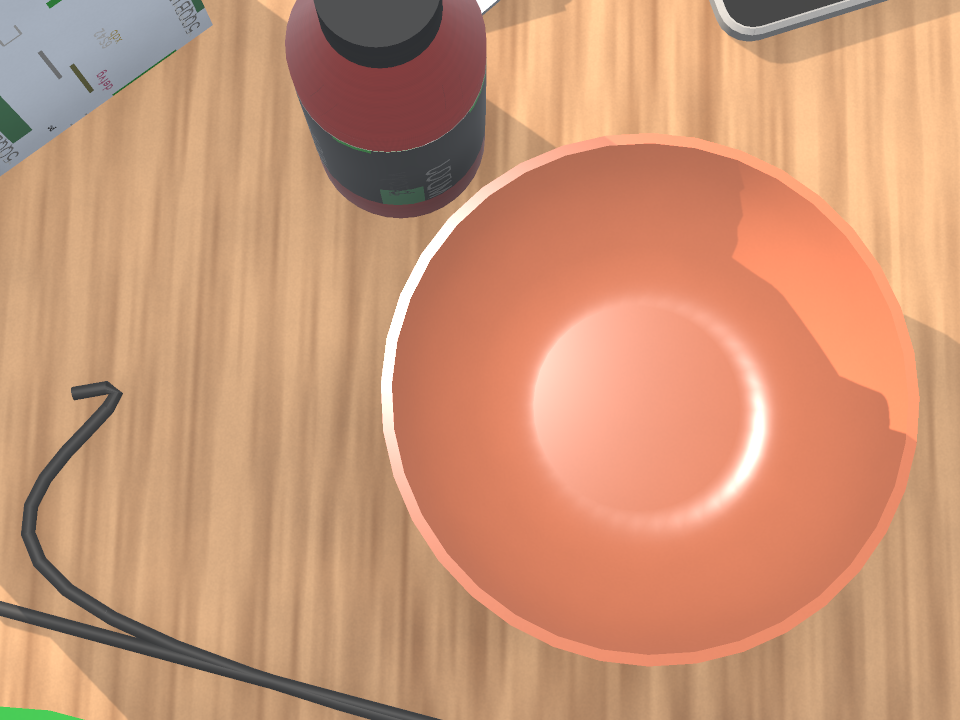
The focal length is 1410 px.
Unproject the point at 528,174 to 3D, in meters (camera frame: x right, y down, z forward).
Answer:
(0.014, -0.052, 0.394)

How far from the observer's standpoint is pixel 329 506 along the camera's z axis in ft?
1.355

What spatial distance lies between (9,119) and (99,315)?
0.204 feet

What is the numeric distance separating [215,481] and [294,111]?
116 mm

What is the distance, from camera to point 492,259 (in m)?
0.406

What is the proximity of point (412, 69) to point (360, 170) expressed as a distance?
5.2 centimetres

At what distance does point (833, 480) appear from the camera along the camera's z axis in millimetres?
396

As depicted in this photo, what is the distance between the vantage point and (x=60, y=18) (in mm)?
376

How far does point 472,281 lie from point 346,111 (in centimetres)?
7.5

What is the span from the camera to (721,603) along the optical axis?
38.8cm

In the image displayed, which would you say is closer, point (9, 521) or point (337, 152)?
point (337, 152)

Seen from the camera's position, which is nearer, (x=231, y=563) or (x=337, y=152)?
(x=337, y=152)

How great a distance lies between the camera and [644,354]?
0.417 metres

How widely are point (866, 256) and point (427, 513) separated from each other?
0.140m

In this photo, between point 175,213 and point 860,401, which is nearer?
point 860,401

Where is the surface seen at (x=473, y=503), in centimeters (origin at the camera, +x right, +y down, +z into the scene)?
(-0.2, 4.0, 39.7)

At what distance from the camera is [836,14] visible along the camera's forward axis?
0.435 metres

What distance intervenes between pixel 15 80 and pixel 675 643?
236mm

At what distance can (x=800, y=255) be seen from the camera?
40.3cm

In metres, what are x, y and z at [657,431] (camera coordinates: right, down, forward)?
(0.052, 0.021, 0.413)

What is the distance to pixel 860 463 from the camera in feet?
1.285
